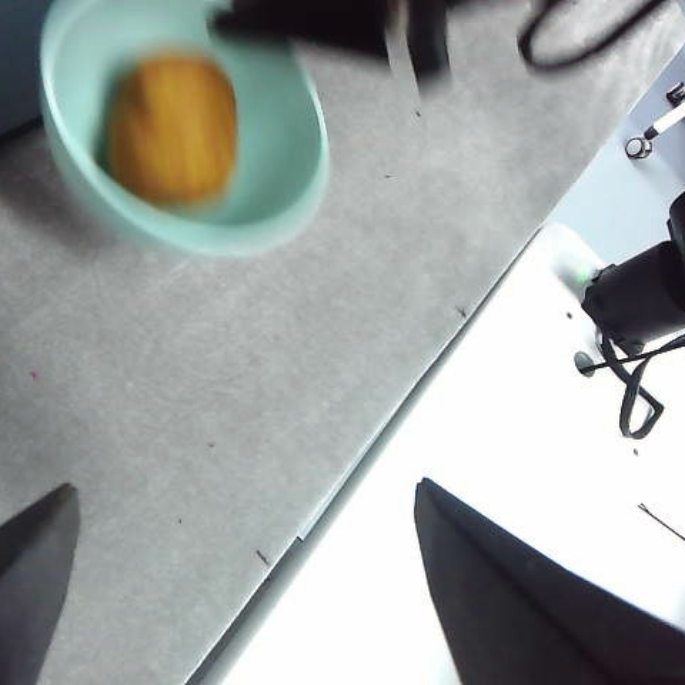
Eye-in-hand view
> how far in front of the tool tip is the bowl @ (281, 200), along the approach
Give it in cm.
The gripper's remaining advance to be level with the bowl @ (281, 200) is 21.6 cm.
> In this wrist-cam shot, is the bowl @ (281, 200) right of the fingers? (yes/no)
Yes.
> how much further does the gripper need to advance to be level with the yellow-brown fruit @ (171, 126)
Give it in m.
Ignoring sideways offset, the yellow-brown fruit @ (171, 126) is ahead of the fingertips along the approach axis by 0.208 m.
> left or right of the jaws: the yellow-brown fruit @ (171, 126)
Relative to the end effector, the yellow-brown fruit @ (171, 126) falls on the left.
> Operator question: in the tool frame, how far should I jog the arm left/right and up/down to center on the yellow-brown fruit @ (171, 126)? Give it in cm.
The sideways and vertical offset from the gripper's axis to the yellow-brown fruit @ (171, 126) is 3.6 cm left and 6.0 cm up.
